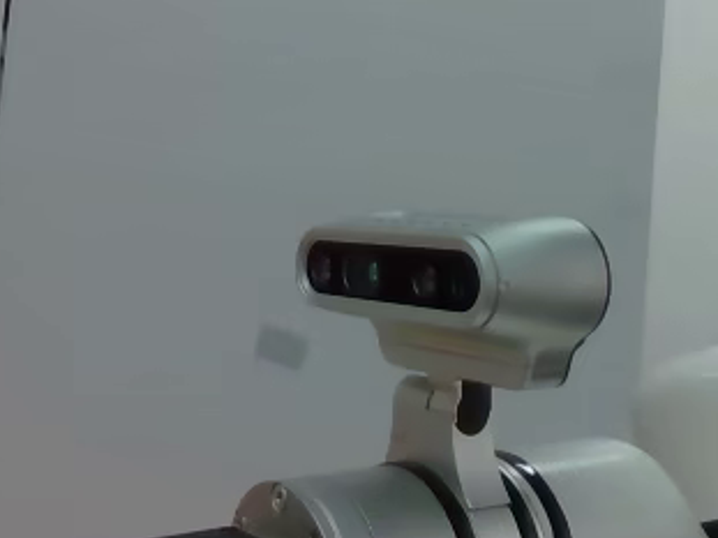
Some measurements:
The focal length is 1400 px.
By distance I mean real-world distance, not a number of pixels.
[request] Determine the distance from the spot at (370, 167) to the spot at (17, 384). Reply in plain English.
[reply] approx 258 millimetres
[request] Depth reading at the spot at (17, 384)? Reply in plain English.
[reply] Roughly 867 millimetres from the viewpoint.
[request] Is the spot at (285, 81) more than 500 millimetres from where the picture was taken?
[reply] yes
